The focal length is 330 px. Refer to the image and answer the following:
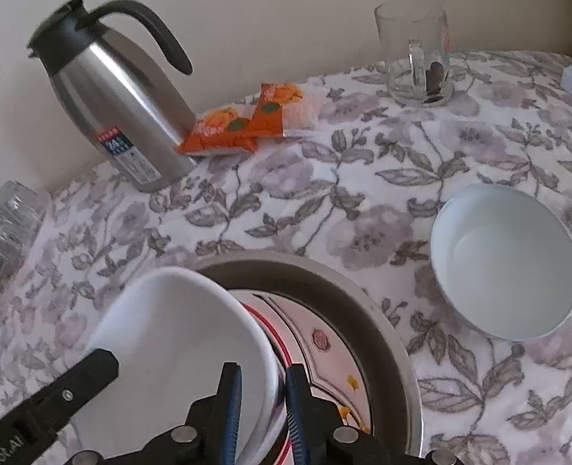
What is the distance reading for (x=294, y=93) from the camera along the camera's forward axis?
1.160 feet

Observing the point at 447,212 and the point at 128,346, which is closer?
the point at 128,346

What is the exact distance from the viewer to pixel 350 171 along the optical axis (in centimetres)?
31.6

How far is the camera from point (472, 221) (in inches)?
8.39

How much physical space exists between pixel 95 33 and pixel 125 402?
35.3 centimetres

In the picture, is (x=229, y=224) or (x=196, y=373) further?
(x=229, y=224)

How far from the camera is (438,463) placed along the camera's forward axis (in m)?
0.058

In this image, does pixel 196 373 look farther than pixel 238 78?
No

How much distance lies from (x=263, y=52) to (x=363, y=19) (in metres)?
0.157

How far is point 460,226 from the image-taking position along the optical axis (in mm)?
213

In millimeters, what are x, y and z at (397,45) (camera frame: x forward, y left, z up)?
(290, -120, 203)

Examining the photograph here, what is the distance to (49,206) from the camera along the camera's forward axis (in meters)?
0.512

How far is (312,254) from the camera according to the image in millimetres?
278

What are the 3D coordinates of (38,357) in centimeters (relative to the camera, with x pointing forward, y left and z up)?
(32.0, 33.4, -15.6)

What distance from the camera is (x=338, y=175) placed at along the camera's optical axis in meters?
0.319

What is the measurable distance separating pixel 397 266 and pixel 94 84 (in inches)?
13.79

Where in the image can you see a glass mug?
[415, 52]

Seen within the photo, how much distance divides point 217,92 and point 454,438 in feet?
1.724

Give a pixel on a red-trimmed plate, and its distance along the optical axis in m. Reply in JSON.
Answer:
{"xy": [326, 353], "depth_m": 0.181}
